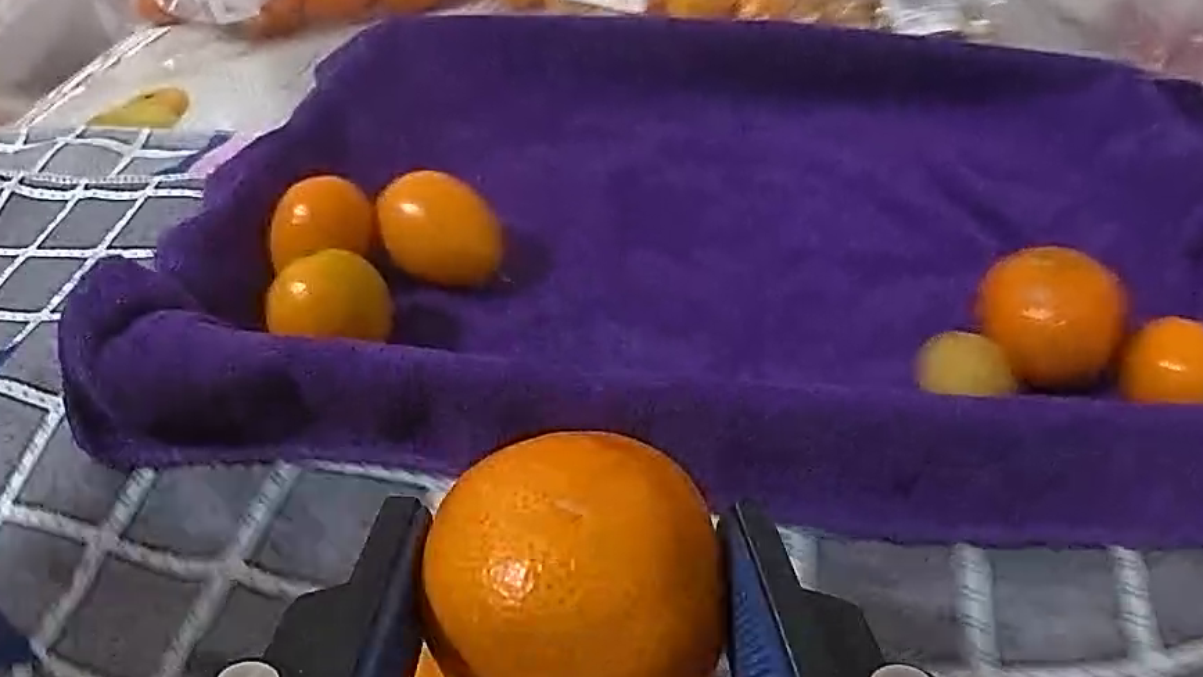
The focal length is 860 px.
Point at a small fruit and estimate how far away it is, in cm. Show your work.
Pixel: (438, 228)
Endpoints: (379, 229), (501, 229)
Span in pixels = 501 - 379 = 122 px
Actual span ~ 3.5 cm
Depth = focal length * actual span / span in pixels = 860 * 3.5 / 122 = 24.7 cm
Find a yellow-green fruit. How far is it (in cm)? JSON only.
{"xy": [962, 358], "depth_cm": 19.5}
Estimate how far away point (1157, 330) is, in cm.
18.8
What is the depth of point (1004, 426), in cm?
16.4
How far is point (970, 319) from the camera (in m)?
0.23
